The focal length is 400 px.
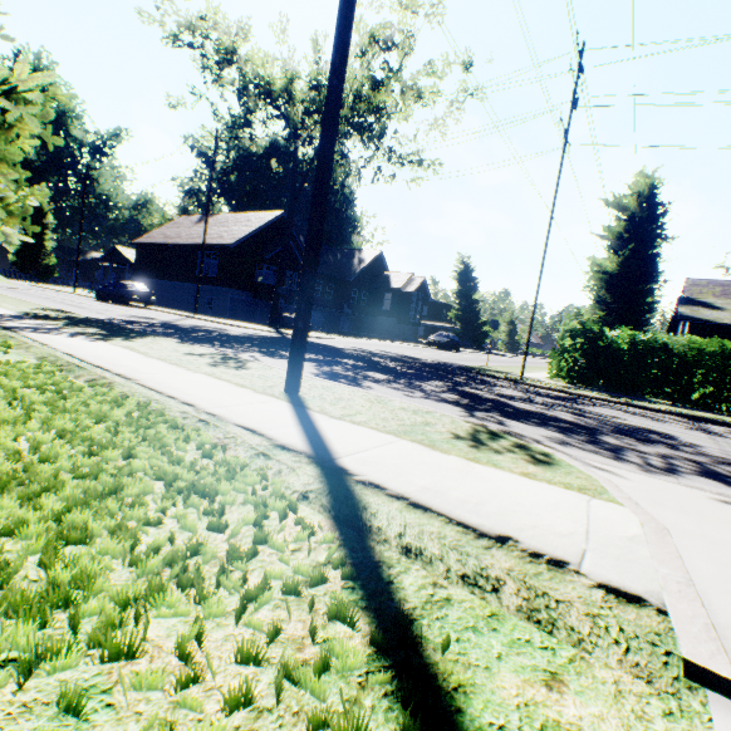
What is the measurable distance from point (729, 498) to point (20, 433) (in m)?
6.22

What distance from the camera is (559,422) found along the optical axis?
713 cm

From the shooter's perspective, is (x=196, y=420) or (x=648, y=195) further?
(x=648, y=195)

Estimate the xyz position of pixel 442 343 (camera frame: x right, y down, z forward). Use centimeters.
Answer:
(682, -200, 3589)

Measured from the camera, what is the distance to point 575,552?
235 centimetres

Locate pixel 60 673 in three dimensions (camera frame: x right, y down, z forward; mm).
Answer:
(-919, 928, 1212)

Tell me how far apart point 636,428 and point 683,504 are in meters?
4.82

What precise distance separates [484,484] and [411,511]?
950mm

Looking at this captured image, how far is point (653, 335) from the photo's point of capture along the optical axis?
14731 mm

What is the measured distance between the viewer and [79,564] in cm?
164

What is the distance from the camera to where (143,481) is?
7.60ft

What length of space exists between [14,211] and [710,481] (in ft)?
29.0

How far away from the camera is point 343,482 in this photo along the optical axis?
2.74m

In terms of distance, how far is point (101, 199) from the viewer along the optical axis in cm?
7652

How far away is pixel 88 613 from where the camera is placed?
1.42 m

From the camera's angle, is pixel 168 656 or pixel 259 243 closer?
pixel 168 656

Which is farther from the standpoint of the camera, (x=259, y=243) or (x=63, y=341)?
(x=259, y=243)

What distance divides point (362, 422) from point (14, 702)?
11.5 ft

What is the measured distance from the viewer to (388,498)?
2617 mm

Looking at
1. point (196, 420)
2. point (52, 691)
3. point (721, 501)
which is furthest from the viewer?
point (721, 501)

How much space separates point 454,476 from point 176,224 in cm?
4711

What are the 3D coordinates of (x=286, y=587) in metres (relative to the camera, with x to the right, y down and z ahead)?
(-0.33, 0.94, 1.72)

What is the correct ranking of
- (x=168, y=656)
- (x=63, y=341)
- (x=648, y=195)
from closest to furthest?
(x=168, y=656), (x=63, y=341), (x=648, y=195)
